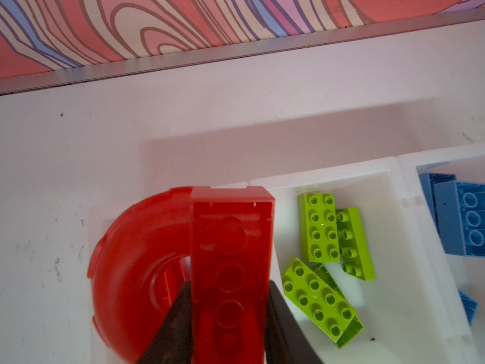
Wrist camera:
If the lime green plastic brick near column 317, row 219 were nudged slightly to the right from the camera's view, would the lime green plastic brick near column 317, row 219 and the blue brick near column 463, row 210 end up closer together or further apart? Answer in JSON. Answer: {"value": "closer together"}
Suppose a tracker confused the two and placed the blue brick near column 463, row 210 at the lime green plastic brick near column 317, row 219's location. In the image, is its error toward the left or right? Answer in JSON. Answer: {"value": "left"}
